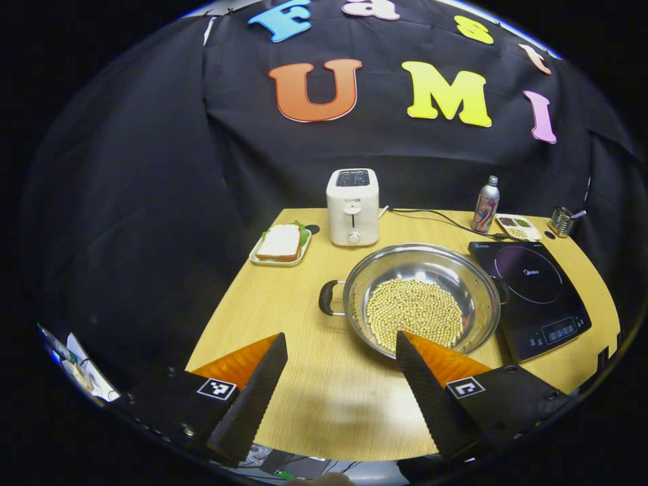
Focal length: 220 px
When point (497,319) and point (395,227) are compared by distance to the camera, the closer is point (497,319).
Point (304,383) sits 24.9 centimeters from the camera.
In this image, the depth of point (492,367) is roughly 19.8 centimeters.
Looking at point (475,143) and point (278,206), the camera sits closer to point (475,143).
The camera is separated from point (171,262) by 60.8 centimeters.
